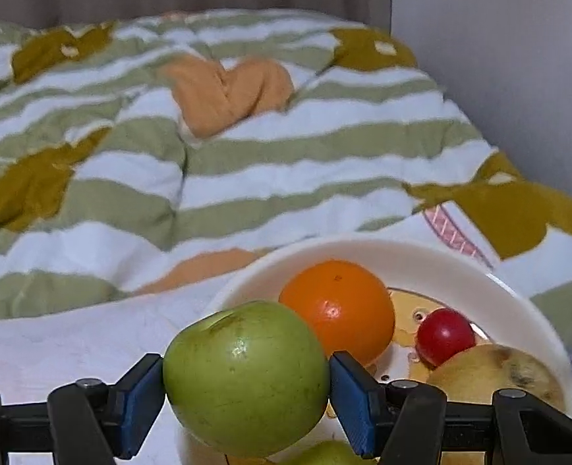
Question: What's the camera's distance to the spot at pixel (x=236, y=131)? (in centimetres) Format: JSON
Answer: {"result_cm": 73.4}

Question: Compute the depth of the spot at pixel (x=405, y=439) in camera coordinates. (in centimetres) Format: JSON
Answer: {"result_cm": 8.3}

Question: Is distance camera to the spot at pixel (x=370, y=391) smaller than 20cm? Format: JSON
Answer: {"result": true}

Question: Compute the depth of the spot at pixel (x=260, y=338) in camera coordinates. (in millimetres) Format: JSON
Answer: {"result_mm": 133}

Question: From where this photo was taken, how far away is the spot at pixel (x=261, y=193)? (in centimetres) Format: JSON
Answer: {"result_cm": 64.1}

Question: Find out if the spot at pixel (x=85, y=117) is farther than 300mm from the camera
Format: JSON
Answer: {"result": true}

